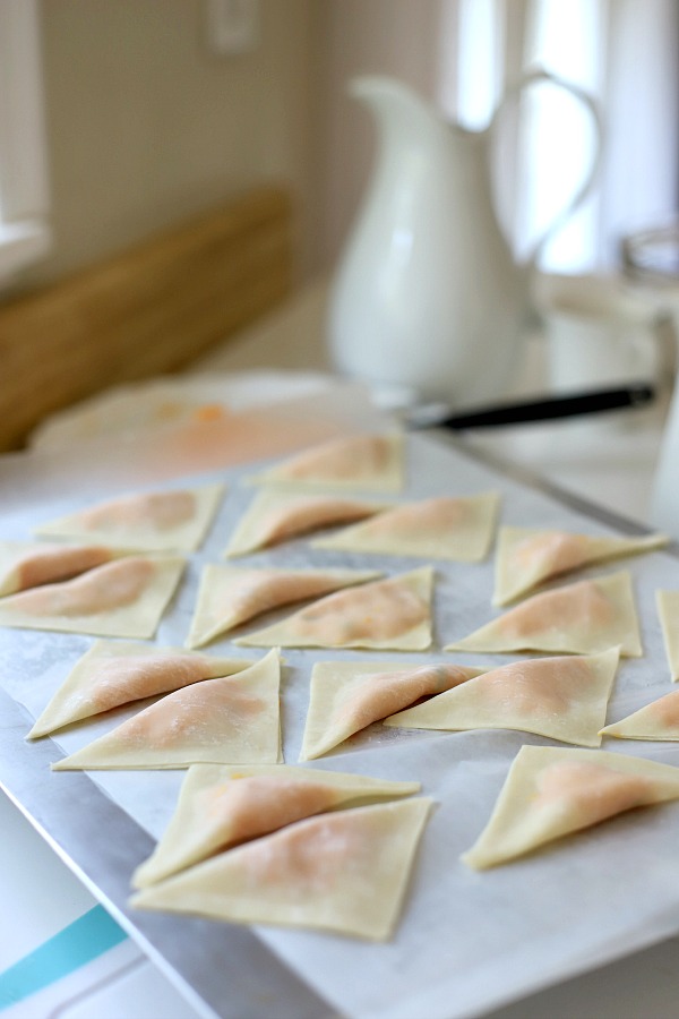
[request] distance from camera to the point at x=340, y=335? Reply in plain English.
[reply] 118.8 centimeters or so.
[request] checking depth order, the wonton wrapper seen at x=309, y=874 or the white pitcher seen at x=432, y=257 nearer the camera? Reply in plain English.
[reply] The wonton wrapper, it seems.
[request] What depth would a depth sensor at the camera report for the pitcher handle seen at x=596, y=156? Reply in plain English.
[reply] Looks like 115.3 centimeters.
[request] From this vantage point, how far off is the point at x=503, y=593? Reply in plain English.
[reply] 89.3 centimeters from the camera.
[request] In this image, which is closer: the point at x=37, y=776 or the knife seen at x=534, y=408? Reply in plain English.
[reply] The point at x=37, y=776 is the nearer one.
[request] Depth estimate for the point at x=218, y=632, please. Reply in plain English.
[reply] It's about 85.7 centimeters away.
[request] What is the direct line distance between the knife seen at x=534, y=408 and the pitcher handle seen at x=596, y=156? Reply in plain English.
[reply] That's roughly 18.1 centimeters.
